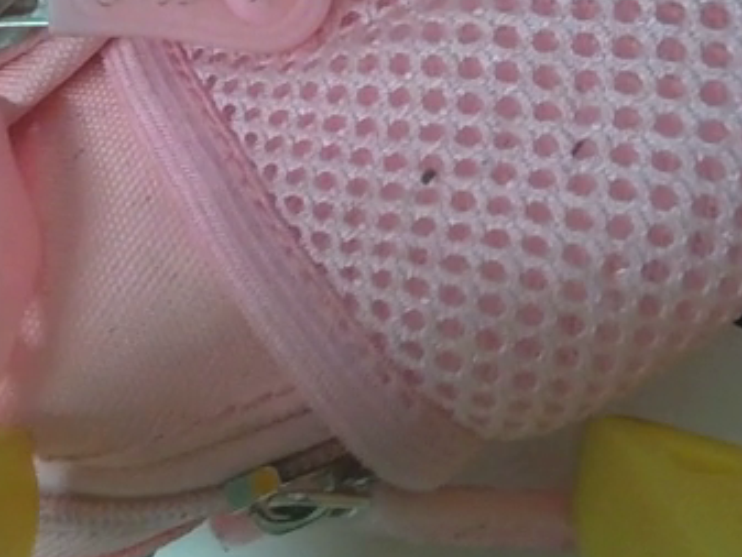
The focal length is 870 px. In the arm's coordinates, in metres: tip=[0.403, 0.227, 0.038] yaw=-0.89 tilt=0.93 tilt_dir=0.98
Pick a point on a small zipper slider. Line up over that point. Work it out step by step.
Small zipper slider: at (309, 489)
Where the gripper would land: (309, 471)
Offset right in the picture: about -0.001 m
Offset up in the picture: about -0.002 m
Picture right, in the arm's axes = (cos(yaw), sin(yaw)) = (cos(-0.89), sin(-0.89)) = (0.629, -0.777)
Picture up, in the arm's axes = (-sin(yaw), cos(yaw)) = (0.777, 0.629)
Move = offset right * picture right + offset up * picture up = -0.001 * (0.629, -0.777) + (-0.002) * (0.777, 0.629) = (-0.002, 0.000) m
Goal = tip + move = (0.403, 0.227) + (-0.002, 0.000) = (0.401, 0.227) m
Distance to move = sqrt((-0.002)^2 + 0.000^2) = 0.002 m
Lined up before the move (within 0.02 m)? 0.002 < 0.02, so yes
